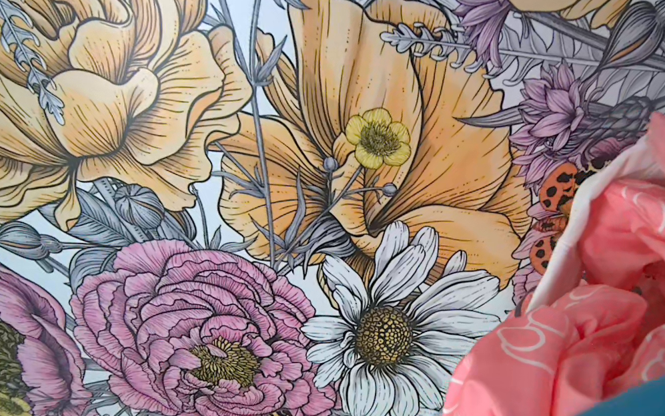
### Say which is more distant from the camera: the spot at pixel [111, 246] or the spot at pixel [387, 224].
spot at pixel [111, 246]

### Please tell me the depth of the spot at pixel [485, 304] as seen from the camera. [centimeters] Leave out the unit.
53.3

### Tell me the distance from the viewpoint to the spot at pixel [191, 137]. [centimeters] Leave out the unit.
49.7

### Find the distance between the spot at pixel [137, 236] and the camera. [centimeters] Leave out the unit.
56.7

